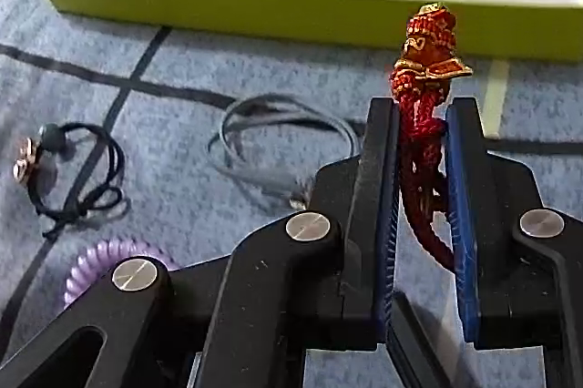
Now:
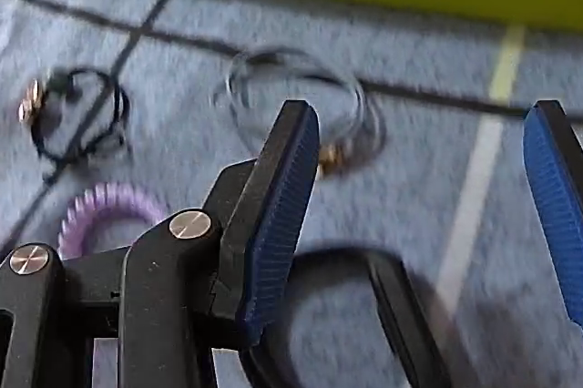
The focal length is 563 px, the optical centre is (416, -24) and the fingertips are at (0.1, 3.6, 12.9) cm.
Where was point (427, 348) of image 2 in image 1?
[437, 378]
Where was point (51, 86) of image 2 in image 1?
[44, 143]
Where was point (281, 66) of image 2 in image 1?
[272, 114]
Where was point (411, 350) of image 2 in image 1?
[422, 382]
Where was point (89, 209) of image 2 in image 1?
[93, 264]
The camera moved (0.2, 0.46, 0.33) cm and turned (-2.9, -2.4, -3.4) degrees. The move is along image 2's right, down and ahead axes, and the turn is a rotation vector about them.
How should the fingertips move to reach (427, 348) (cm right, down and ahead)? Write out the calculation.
Match in image 1: (437, 378)
Lens distortion: too large to triangulate
Depth by eye ~ 12.2 cm
Right of the camera ~ 0.3 cm
Down from the camera ~ 9.6 cm
Offset = (right, down, depth) - fingertips = (0.3, 9.6, 12.2) - (0.1, 3.6, 12.9) = (0.2, 6.0, -0.7) cm
Would closing now pinch that exact spot? no
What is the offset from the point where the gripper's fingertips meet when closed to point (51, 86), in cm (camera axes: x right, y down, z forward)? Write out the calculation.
Match in image 1: (44, 143)
Lens distortion: too large to triangulate
Depth by eye ~ 19.9 cm
Right of the camera ~ -15.5 cm
Down from the camera ~ 4.7 cm
Offset = (right, down, depth) - fingertips = (-15.5, 4.7, 19.9) - (0.1, 3.6, 12.9) = (-15.6, 1.1, 7.0) cm
Would closing now pinch that exact spot? no
